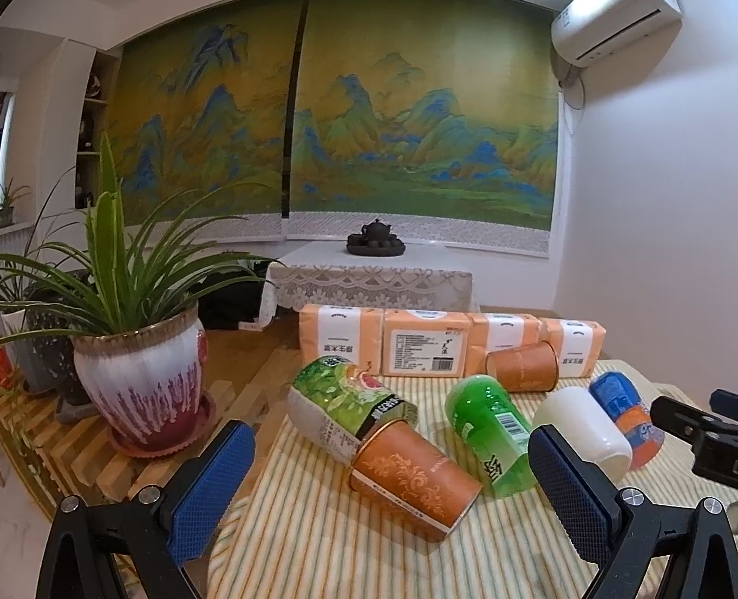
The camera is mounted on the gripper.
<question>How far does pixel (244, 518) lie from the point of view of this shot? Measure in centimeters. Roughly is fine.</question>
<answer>21cm</answer>
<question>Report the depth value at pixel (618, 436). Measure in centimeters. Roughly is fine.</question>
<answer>21cm</answer>
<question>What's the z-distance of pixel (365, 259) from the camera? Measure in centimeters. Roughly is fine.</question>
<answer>124cm</answer>
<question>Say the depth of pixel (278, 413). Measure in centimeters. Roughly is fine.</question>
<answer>39cm</answer>
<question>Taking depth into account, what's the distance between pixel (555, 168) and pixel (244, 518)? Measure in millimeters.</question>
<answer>1996mm</answer>
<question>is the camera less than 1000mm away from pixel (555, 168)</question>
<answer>no</answer>
